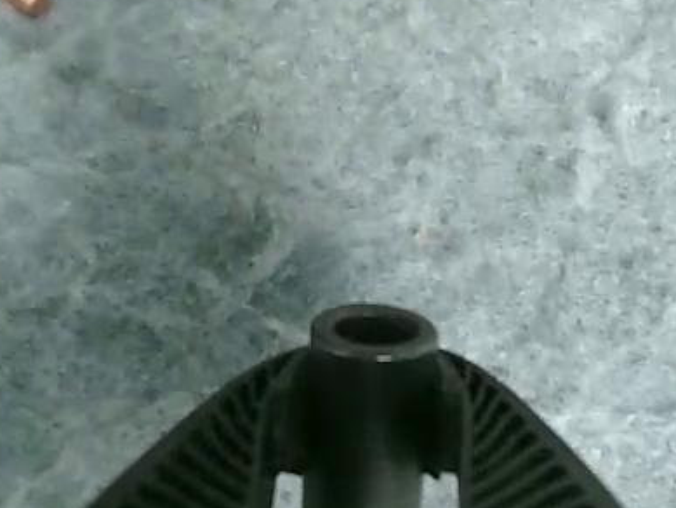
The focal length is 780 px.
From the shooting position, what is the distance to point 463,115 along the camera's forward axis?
0.194 metres

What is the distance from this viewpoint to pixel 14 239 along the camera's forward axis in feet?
0.604

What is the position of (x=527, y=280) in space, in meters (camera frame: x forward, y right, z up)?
(0.184, 0.045, -0.006)

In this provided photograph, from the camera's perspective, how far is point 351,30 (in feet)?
0.656

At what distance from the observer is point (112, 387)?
17.6cm

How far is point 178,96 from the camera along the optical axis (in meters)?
0.194

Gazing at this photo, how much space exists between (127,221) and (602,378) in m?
0.115

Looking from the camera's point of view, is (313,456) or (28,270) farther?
(28,270)

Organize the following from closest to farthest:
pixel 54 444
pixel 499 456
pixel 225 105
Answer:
pixel 499 456 < pixel 54 444 < pixel 225 105

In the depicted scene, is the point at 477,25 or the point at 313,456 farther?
the point at 477,25

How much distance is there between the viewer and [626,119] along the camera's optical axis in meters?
0.195

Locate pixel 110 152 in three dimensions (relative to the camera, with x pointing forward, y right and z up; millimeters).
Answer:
(190, -53, 24)

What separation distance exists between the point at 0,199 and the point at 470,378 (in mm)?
122

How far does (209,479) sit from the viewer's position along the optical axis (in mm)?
96

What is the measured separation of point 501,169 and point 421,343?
90mm

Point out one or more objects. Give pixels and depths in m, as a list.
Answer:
- black sleeve [365,460]: 0.112 m

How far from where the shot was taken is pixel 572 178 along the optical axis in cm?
19.1

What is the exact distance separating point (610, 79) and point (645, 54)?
0.013m
